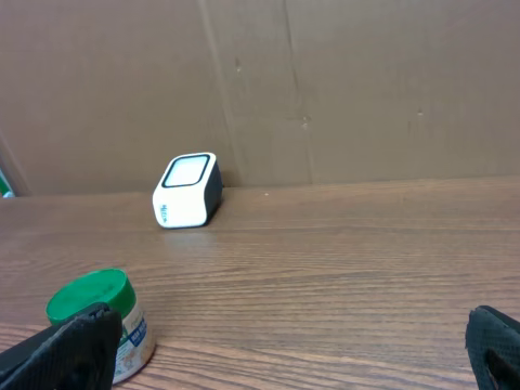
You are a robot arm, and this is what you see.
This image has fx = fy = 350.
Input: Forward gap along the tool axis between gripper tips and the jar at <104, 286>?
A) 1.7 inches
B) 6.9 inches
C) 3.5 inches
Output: B
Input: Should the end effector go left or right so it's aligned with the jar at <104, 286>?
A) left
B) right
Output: A
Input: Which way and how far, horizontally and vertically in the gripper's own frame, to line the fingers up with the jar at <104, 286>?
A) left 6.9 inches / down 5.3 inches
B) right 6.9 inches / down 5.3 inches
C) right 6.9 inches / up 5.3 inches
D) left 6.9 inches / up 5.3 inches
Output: A
